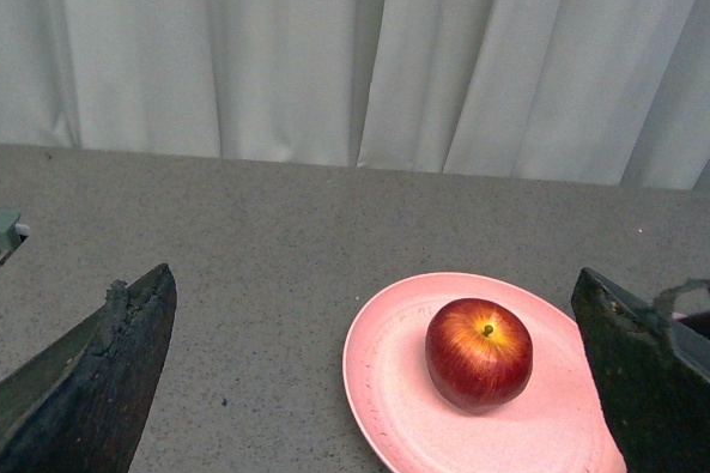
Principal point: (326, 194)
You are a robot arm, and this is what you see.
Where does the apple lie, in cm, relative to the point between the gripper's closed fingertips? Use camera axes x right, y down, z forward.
(10.0, 8.7, 24.5)

